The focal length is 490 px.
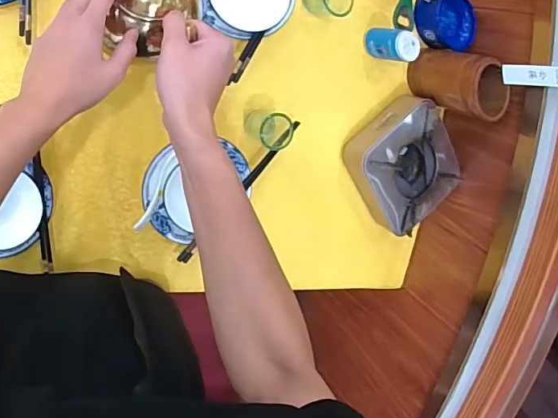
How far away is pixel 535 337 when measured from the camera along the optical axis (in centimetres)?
73.5

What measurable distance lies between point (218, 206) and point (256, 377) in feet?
0.508

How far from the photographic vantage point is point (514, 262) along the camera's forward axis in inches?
29.30

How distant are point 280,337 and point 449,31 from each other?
659 millimetres

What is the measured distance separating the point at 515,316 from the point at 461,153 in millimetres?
308

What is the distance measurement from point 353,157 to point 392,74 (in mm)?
160

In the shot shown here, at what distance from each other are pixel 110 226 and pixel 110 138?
125 mm

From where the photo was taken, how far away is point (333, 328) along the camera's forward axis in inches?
46.63

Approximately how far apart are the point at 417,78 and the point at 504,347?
45.3 centimetres

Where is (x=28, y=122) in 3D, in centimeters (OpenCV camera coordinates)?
(-20.2, -7.7, 36.7)

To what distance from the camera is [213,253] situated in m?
0.444

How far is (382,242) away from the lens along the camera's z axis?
923mm

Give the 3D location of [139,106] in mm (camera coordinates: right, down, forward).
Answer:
(-183, -143, 647)

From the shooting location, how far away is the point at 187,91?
16.99 inches

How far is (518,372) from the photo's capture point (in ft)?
2.465

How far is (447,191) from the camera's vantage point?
2.770 ft

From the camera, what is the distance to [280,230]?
0.789 m

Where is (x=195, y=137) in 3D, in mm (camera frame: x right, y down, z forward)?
(-72, -63, 432)
